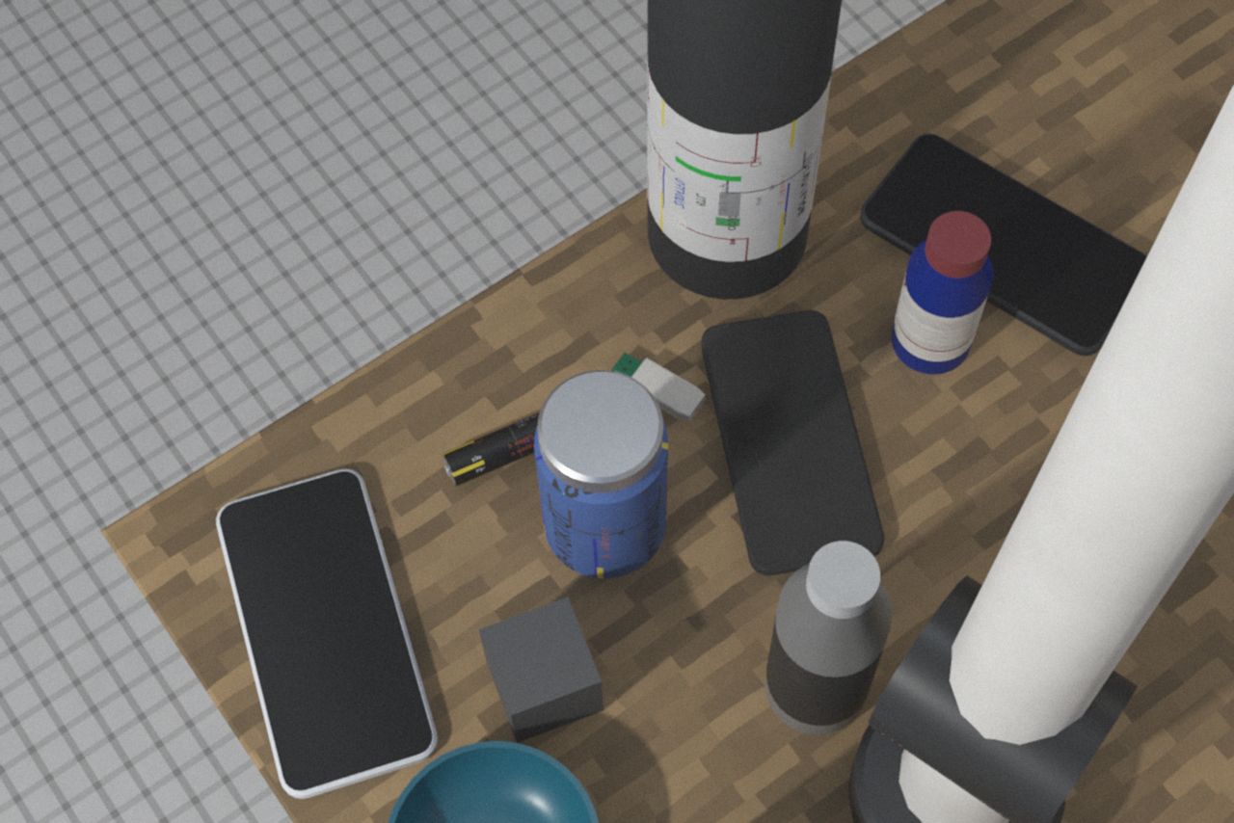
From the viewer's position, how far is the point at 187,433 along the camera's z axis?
2021mm

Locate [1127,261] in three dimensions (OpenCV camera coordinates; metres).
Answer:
(0.274, -0.080, 1.021)

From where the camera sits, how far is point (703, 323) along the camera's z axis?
3.339 ft

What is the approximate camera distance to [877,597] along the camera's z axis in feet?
2.68

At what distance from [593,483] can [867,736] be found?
0.18 meters

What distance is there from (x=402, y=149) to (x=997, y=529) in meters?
1.34

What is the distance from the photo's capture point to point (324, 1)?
89.44 inches

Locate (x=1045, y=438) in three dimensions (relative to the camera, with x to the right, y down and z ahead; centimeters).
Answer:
(22.2, 1.4, 98.5)

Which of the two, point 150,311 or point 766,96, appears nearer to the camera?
point 766,96

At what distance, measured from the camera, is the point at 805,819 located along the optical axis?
0.90 m

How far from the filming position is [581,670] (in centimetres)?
88.6

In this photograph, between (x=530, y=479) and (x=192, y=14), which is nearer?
(x=530, y=479)

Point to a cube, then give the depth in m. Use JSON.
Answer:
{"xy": [542, 670], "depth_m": 0.886}

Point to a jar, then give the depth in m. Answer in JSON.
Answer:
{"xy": [603, 473], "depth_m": 0.849}

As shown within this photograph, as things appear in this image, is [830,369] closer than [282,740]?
No

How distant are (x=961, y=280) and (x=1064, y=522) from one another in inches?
12.88

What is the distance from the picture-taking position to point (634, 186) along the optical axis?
84.66 inches

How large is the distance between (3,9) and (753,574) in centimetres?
164.3

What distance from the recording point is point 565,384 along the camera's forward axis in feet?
2.85
